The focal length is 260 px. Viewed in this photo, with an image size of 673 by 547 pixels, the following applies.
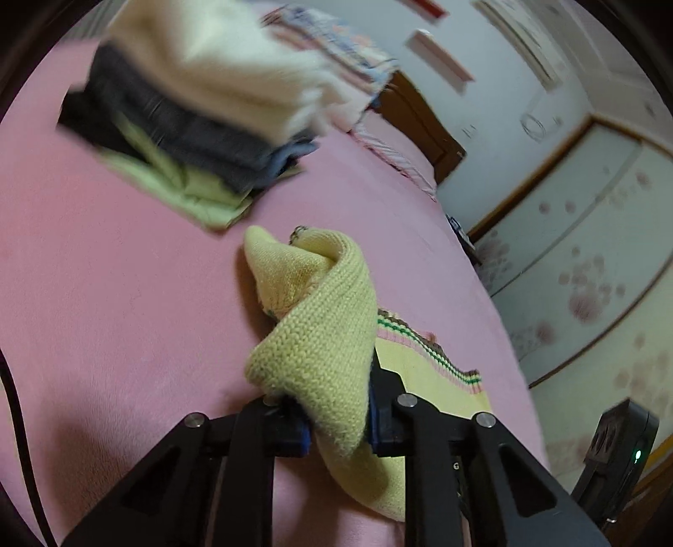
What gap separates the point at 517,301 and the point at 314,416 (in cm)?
169.3

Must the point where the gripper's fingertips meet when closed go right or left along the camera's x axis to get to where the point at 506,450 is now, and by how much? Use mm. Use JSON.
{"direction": "right", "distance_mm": 51}

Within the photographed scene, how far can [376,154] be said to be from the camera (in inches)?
47.53

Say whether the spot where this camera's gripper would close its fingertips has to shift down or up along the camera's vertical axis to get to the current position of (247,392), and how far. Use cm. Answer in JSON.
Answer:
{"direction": "down", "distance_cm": 3.1}

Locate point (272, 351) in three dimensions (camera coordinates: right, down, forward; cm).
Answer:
(-1.9, 2.0, 7.7)

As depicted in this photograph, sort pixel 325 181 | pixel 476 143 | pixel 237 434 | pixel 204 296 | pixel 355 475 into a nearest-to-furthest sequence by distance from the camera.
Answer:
pixel 237 434
pixel 355 475
pixel 204 296
pixel 325 181
pixel 476 143

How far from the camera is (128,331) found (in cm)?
11.2

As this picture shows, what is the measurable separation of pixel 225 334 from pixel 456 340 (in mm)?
388

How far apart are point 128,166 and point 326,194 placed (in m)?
0.32

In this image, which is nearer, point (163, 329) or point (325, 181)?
point (163, 329)

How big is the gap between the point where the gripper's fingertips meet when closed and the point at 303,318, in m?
0.06

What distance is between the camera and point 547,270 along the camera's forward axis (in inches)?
47.31

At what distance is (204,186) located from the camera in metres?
0.21

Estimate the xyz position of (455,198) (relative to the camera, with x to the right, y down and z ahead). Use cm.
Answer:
(92.7, -67.2, 178.5)

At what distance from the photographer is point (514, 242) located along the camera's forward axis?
1.57m

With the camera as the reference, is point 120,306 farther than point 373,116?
No

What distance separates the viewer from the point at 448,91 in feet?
4.21

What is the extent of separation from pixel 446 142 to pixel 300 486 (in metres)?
1.86

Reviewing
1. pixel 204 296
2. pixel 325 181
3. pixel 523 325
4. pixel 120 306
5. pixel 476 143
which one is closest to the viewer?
pixel 120 306

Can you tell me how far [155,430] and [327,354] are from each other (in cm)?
10.2

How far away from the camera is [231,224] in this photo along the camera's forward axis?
23.3 cm

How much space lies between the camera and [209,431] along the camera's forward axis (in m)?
0.07

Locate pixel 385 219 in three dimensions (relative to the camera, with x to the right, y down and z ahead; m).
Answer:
(0.109, -0.143, 0.552)

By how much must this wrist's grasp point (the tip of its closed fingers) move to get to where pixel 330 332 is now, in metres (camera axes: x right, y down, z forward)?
(-0.001, -0.020, -0.046)

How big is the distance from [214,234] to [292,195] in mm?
167

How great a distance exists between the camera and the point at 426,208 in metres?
1.05

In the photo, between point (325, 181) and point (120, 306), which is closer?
point (120, 306)
